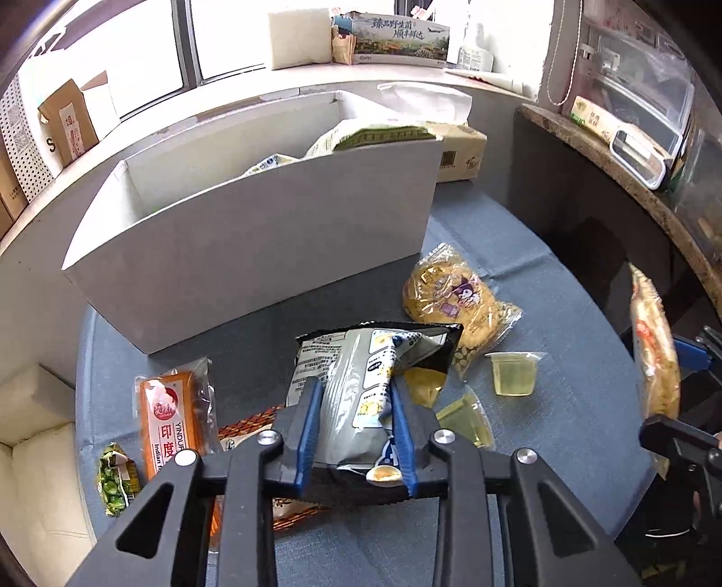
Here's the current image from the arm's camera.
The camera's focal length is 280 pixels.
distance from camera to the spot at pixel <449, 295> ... 8.4 in
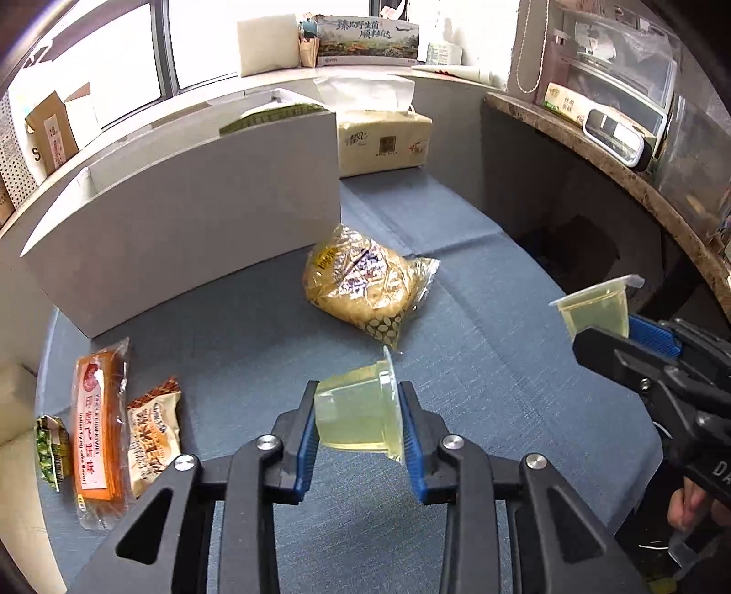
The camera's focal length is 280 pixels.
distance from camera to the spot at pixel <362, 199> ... 11.8 in
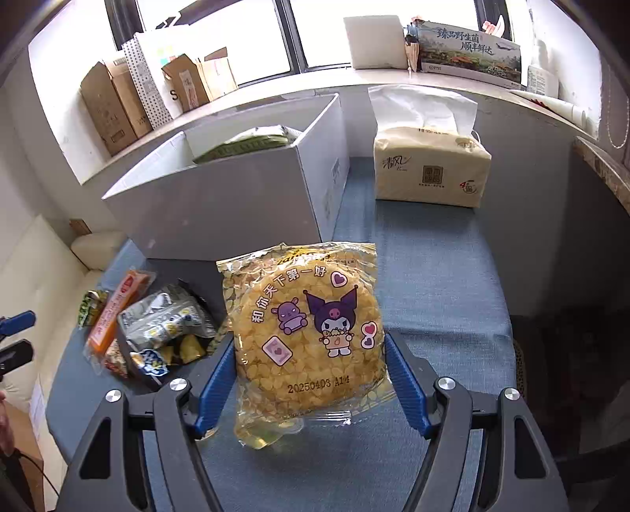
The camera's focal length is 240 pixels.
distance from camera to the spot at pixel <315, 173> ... 7.2 in
